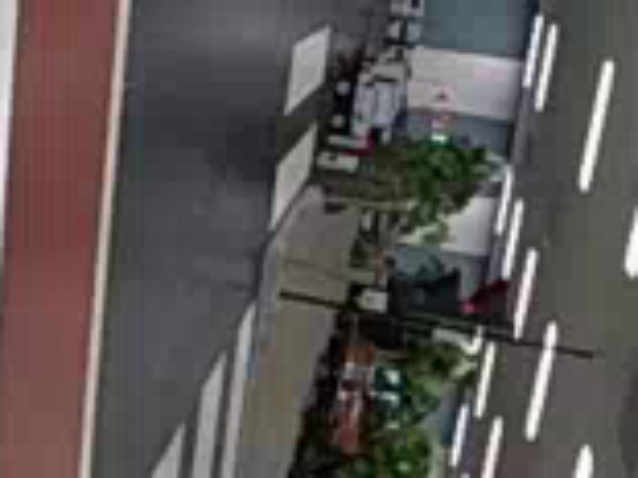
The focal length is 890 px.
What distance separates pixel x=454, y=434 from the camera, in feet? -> 42 feet
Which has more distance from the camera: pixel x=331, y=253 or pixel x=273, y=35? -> pixel x=331, y=253
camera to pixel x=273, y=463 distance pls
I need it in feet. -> 29 feet
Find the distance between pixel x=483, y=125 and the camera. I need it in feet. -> 43 feet
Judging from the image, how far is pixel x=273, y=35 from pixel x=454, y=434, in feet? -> 28 feet
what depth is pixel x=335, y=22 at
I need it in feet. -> 27 feet
